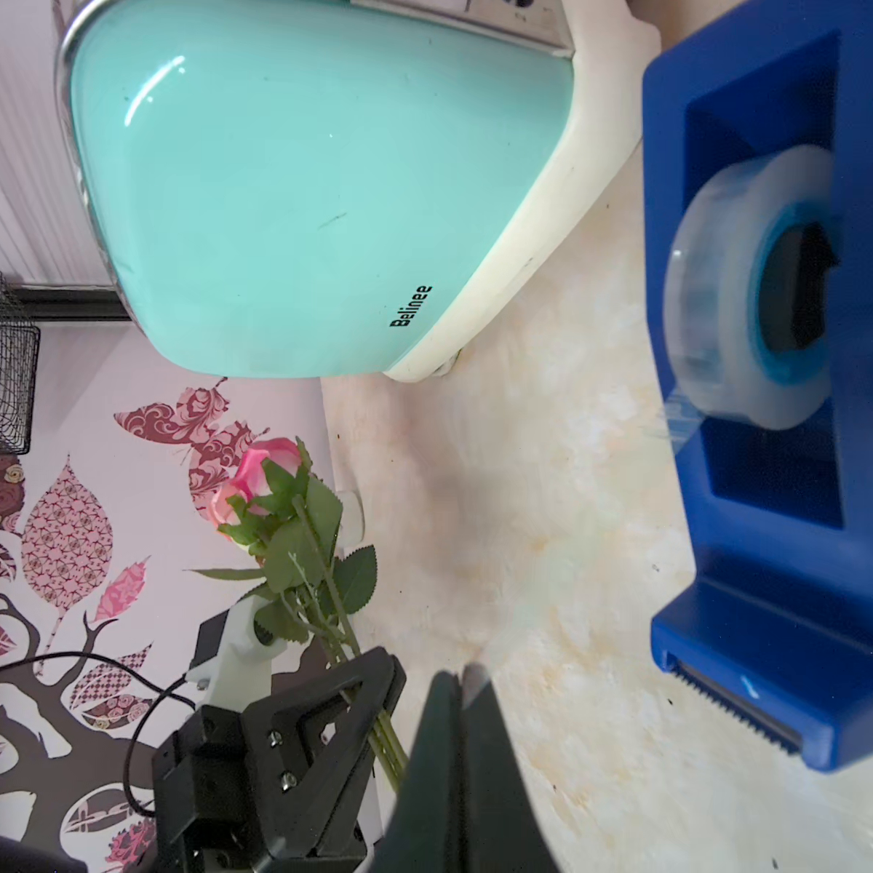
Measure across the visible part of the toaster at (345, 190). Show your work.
Actual span: about 18.9 cm
Edge pixels: (81, 190), (603, 190)
Apparent span = 603 - 81 = 522 px
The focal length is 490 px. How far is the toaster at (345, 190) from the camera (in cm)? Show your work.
Distance from the camera = focal length * actual span / apparent span = 490 * 18.9 / 522 = 17.7 cm
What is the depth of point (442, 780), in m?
0.067
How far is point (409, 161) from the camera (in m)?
0.170
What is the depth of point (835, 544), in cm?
9.6
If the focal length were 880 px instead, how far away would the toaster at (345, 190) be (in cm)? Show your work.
Distance from the camera = focal length * actual span / apparent span = 880 * 18.9 / 522 = 31.9 cm
